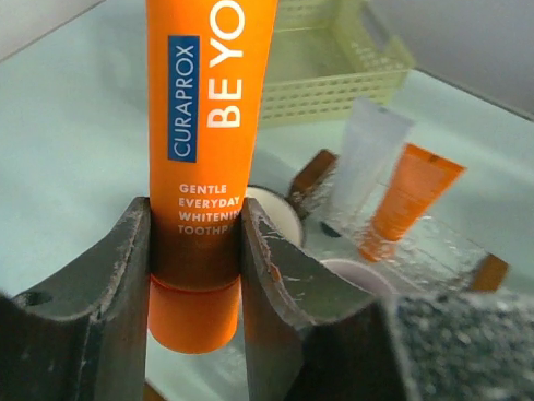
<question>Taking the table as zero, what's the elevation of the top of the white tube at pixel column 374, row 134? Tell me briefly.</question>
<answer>Its top is 17.7cm up.</answer>
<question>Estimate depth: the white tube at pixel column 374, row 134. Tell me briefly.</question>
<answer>37.3cm or so.</answer>
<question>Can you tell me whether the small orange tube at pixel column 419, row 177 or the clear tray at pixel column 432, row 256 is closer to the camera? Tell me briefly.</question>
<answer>The small orange tube is closer to the camera.</answer>
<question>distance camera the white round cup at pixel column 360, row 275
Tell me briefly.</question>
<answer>The white round cup at pixel column 360, row 275 sits about 38.0cm away.</answer>
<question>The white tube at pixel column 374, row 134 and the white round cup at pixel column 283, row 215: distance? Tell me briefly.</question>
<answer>About 10.1cm.</answer>
